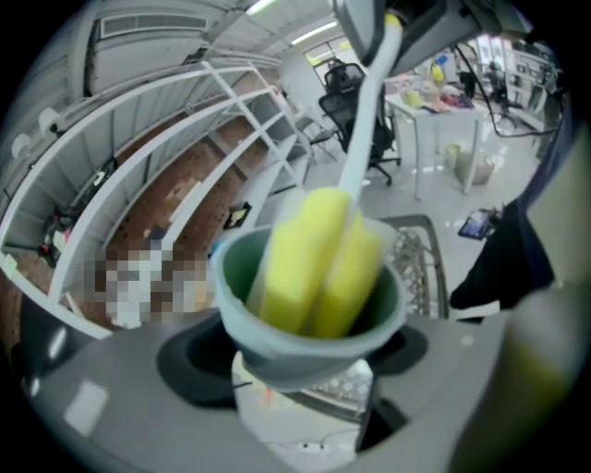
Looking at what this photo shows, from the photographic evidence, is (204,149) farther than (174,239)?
Yes

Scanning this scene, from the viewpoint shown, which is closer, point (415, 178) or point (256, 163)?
point (415, 178)

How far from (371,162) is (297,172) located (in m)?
1.209

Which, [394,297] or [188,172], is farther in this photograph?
[188,172]

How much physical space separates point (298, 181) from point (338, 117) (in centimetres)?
94.6

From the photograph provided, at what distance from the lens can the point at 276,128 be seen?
2035mm

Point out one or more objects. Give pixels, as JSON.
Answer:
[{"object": "pale grey-green cup", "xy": [309, 349]}]

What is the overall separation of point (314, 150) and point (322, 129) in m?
0.589

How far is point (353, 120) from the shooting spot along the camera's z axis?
0.866 m

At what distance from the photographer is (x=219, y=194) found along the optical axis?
4.836 feet

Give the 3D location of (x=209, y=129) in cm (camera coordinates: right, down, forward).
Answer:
(-105.8, -130.0, 127.2)

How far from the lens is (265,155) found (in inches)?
87.09

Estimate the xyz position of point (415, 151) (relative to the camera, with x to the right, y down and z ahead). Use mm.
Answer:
(1467, -1063, 1242)

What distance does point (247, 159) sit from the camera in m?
1.851

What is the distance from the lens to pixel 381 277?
0.264 feet

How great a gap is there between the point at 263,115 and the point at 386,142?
2.000 metres

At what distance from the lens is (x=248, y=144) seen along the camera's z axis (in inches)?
43.15

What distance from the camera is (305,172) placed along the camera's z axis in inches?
81.46
